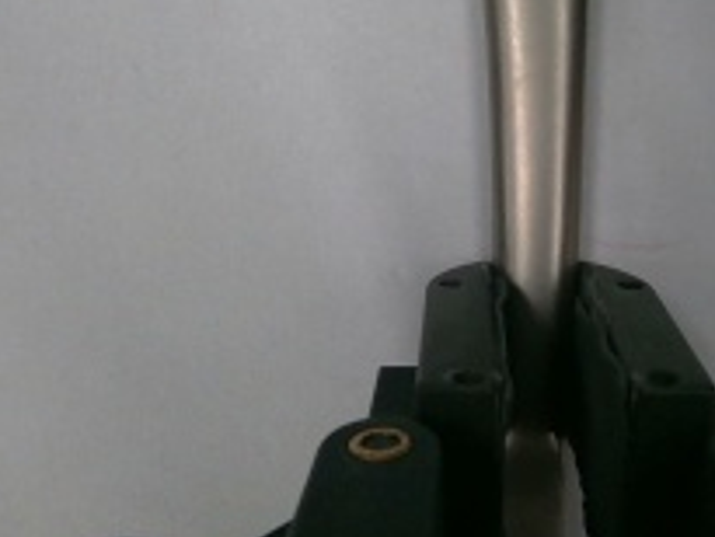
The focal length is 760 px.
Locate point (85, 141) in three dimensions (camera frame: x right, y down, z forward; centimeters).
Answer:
(-3.8, -1.8, 11.2)

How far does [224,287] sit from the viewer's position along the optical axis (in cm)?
11.3

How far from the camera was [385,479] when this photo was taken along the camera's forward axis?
64mm

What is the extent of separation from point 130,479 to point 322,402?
0.102 ft

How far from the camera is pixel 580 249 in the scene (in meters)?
0.088

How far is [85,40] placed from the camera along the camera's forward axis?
4.33 inches

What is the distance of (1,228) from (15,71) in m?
0.022

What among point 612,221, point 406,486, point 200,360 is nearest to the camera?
point 406,486

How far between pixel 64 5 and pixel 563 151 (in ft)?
0.234

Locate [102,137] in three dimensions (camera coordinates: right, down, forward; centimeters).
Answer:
(-3.5, -1.8, 11.2)

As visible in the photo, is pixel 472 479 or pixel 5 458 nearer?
pixel 472 479

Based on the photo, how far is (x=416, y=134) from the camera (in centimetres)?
10.7

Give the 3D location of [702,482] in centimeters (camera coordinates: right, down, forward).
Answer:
(3.2, 2.0, 6.6)

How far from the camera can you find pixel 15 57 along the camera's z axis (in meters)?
0.111

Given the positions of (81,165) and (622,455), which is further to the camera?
(81,165)

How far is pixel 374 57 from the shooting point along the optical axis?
106 mm

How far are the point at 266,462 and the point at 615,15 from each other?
0.079 m

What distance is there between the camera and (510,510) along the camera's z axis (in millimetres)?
93

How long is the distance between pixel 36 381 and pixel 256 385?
3.2 cm

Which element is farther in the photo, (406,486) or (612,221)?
(612,221)

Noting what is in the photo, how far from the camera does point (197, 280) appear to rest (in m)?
0.113

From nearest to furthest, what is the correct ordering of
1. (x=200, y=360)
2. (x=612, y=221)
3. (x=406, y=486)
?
(x=406, y=486), (x=612, y=221), (x=200, y=360)

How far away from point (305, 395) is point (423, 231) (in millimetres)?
30
